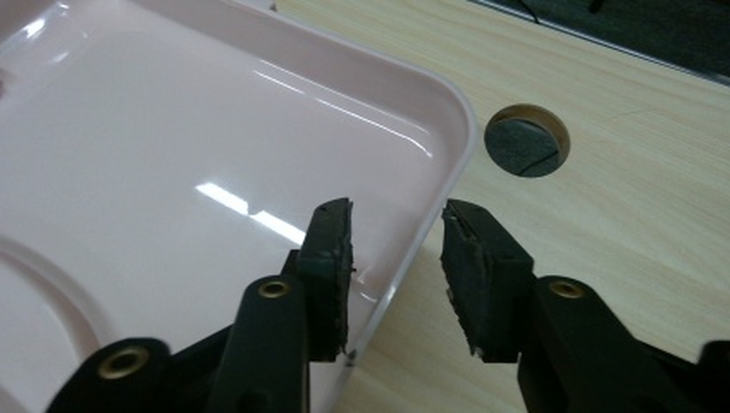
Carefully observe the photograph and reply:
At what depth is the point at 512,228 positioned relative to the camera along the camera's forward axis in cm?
20.9

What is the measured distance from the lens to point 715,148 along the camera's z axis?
21.0cm

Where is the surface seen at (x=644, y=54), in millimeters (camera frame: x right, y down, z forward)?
(719, -390, 952)

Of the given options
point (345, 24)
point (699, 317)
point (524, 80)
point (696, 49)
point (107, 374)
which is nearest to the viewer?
point (107, 374)

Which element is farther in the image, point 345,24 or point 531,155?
point 345,24

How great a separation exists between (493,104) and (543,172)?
5.3 cm

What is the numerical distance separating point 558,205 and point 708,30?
3.801 feet

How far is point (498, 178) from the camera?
0.219 meters

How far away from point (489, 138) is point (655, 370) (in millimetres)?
196

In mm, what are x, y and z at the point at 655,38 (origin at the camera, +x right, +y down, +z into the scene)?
(753, -434, 962)

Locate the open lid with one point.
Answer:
(173,147)

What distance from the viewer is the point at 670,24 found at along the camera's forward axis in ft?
3.181

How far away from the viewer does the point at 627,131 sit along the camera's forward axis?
21.9 cm

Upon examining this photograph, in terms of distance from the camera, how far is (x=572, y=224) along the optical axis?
205 mm

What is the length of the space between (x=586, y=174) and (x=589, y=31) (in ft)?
3.323

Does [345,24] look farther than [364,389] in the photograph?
Yes

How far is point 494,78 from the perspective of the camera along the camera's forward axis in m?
0.241

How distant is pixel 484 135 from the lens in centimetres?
23.0
